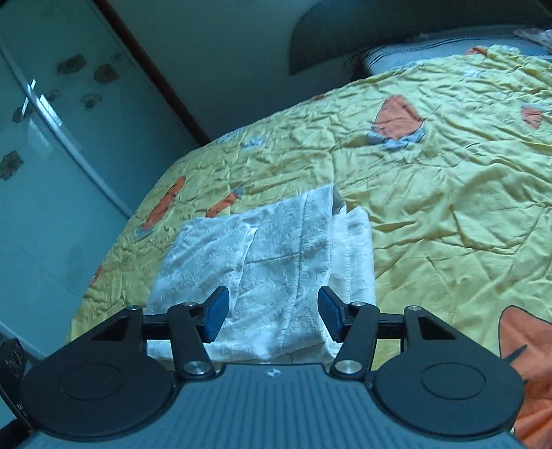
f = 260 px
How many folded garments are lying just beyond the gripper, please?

There is one folded garment.

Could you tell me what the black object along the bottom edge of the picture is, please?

The robot's gripper

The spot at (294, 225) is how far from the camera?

27.7 centimeters

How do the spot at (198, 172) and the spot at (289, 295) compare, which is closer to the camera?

the spot at (289, 295)

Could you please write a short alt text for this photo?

A robot gripper's view of a folded light blue-grey garment lying on a patterned bed.

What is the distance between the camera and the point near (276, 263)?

26.2 centimeters

